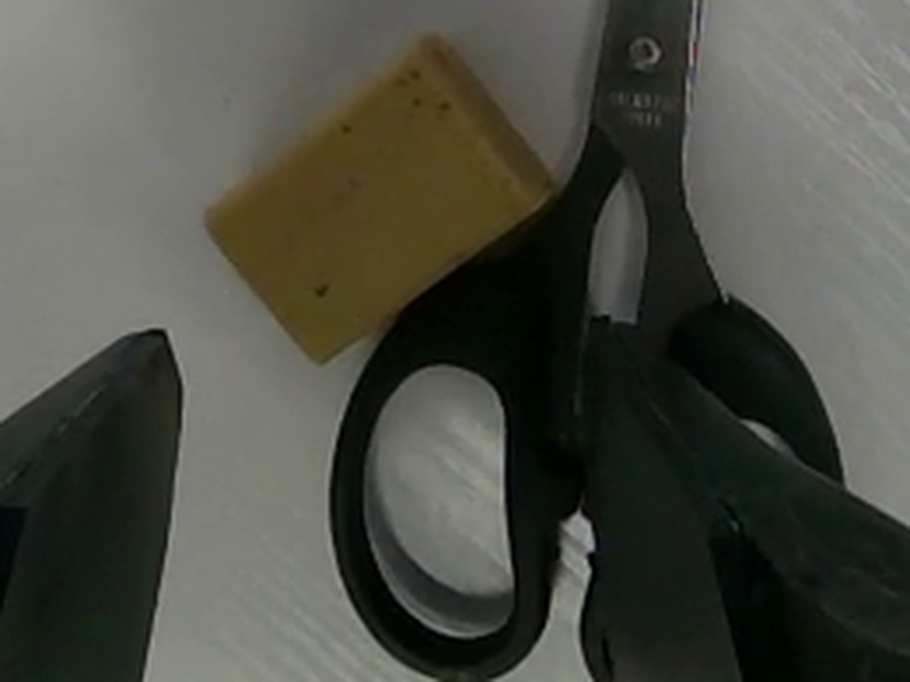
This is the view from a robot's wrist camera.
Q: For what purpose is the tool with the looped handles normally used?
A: It is normally used for cutting materials such as paper.
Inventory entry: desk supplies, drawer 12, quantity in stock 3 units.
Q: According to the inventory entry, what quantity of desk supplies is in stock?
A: The quantity in stock is 3 units.
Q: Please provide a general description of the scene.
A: A pair of scissors with black handles lies on a pale surface, beside a yellowish rectangular block that resembles an eraser. Two dark gripper fingers extend into view from the lower left and lower right, and the right one partly covers the scissors.
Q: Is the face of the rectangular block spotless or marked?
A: Marked with dark specks
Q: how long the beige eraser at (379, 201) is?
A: 3.4 cm
